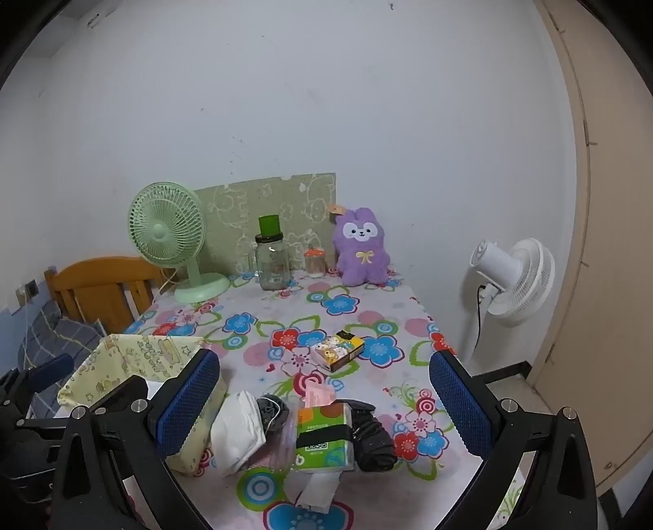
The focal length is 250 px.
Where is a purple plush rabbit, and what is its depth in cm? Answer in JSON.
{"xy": [363, 260], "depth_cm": 61.6}
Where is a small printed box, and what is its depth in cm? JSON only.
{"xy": [336, 350], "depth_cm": 37.4}
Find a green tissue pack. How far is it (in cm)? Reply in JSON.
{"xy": [325, 448], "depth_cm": 19.9}
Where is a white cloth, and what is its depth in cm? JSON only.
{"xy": [236, 429], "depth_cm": 20.6}
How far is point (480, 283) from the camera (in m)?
0.811
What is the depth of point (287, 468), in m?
0.216
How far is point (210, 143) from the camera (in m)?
0.614
